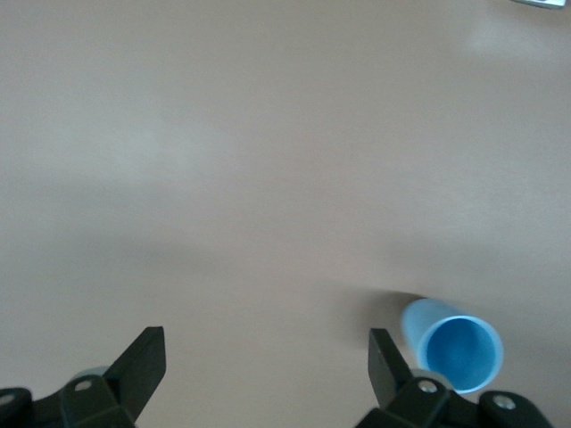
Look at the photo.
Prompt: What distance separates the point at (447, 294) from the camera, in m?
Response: The depth is 0.424 meters.

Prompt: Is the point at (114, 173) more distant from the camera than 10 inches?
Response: yep

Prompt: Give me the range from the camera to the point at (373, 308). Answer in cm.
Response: I'd say 43.0 centimeters.

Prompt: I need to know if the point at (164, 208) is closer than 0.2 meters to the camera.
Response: nope

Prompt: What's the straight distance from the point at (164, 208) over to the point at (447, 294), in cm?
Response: I get 36.9 centimeters.

